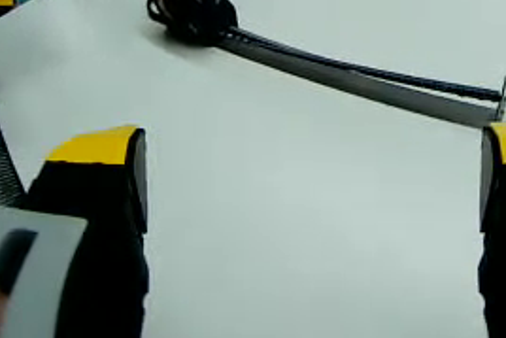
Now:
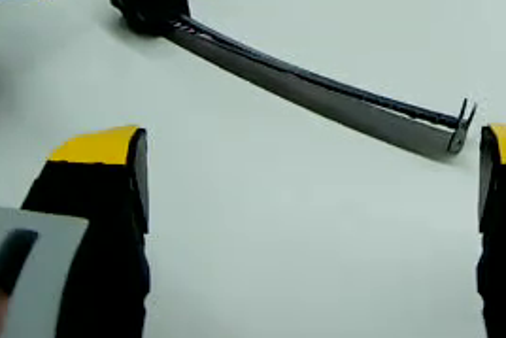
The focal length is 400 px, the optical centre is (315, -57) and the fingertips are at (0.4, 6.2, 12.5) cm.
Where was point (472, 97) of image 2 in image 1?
out of view
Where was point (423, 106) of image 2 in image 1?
[466, 84]
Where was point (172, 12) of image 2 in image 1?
[222, 23]
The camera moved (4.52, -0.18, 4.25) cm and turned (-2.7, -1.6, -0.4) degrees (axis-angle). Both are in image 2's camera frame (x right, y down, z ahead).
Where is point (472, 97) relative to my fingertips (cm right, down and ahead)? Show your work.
Same point in image 1: out of view, so can't triangulate
Estimated depth: about 19.2 cm
Right of the camera: about 8.4 cm
Down from the camera: about 8.3 cm
From the fingertips = (right, down, depth) - fingertips = (8.4, 8.3, 19.2) - (0.4, 6.2, 12.5) = (8.0, 2.1, 6.7) cm
Between the fingers? no
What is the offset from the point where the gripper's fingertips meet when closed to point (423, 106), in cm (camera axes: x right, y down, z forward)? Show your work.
Same point in image 1: (466, 84)
Lens distortion: too large to triangulate
Estimated depth: about 19.6 cm
Right of the camera: about 5.7 cm
Down from the camera: about 8.7 cm
From the fingertips = (right, down, depth) - fingertips = (5.7, 8.7, 19.6) - (0.4, 6.2, 12.5) = (5.3, 2.5, 7.1) cm
Between the fingers? no
